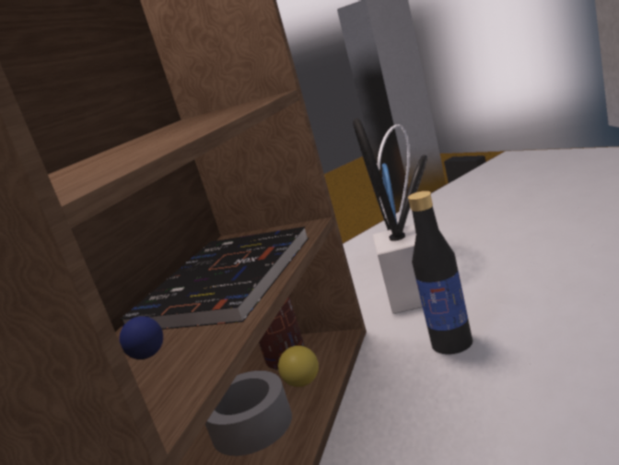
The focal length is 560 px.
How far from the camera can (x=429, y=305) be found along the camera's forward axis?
784mm

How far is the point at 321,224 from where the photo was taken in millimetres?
828

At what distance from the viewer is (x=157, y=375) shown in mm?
528

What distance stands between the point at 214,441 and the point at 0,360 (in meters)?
0.368

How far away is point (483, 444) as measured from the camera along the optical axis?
62.3cm

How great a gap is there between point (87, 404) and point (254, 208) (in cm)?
51.9

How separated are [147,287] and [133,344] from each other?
7.37 inches

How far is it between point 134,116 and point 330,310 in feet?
1.375

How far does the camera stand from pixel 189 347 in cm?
56.4

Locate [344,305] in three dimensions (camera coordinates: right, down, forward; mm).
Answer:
(57, 117, 900)

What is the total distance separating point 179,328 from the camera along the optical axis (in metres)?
0.614

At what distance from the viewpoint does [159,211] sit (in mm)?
771

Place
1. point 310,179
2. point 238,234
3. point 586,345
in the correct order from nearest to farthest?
point 586,345
point 310,179
point 238,234

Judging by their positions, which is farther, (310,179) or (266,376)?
(310,179)

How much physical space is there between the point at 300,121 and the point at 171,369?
0.416m

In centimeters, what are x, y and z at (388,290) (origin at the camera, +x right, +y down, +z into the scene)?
(13.1, 9.6, 94.1)

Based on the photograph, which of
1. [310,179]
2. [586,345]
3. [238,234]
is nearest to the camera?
[586,345]

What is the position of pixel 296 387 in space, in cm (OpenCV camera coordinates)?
(-1.9, 22.0, 79.9)

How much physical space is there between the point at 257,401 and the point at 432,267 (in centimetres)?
30.2

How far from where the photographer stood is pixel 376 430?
2.270ft

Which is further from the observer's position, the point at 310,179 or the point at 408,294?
the point at 408,294

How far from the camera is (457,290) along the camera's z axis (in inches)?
30.51
